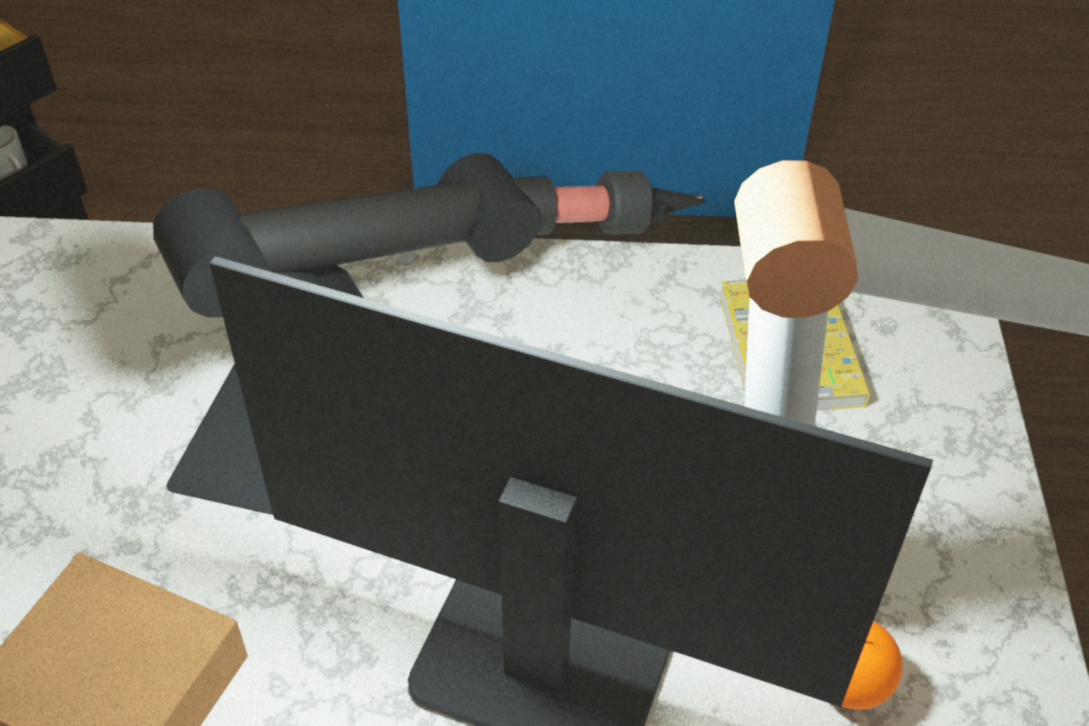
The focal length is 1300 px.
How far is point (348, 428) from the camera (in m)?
1.06
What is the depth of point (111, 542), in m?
1.31
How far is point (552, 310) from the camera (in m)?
1.54
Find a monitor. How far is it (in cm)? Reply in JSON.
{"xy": [579, 504], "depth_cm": 101.8}
